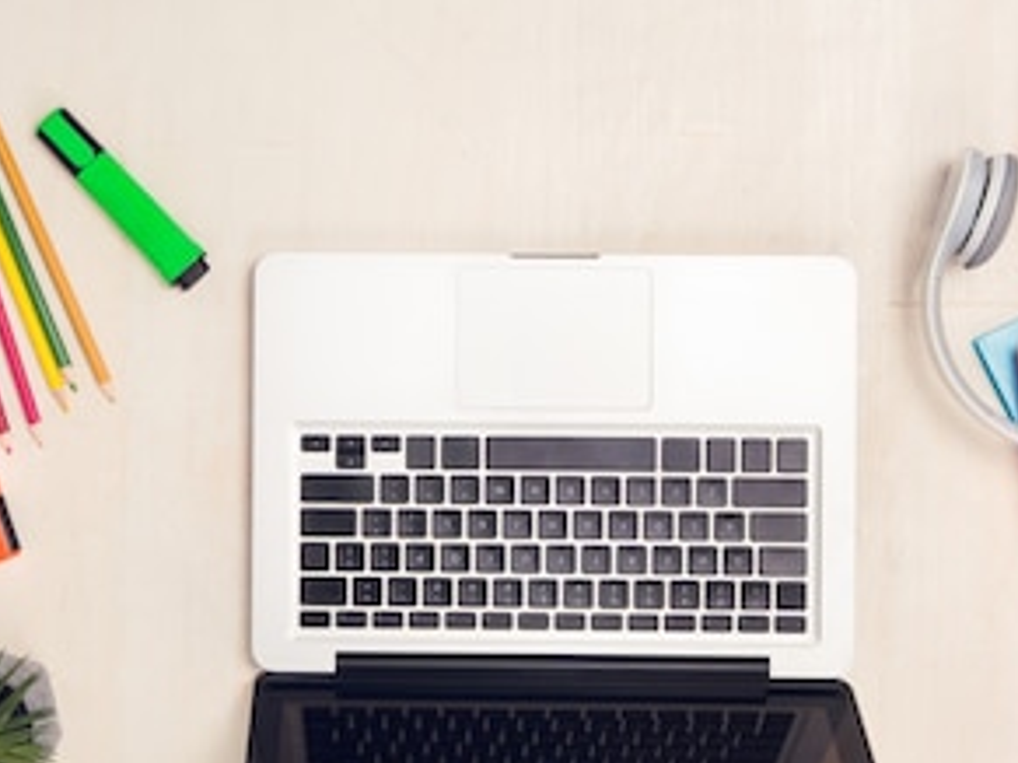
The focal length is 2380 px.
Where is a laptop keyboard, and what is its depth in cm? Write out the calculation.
Location: (557, 533)
Edge pixels: (302, 530), (809, 533)
Span in pixels = sqrt((809 - 302)^2 + (533 - 530)^2) = 507 px
True span: about 27.3 cm
Distance from the camera = focal length * true span / span in pixels = 2380 * 27.3 / 507 = 128.2 cm
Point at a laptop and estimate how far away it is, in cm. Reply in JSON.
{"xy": [557, 617], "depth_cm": 128.0}
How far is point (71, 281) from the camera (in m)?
1.313
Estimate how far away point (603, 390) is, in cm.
128.3
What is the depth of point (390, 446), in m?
1.288
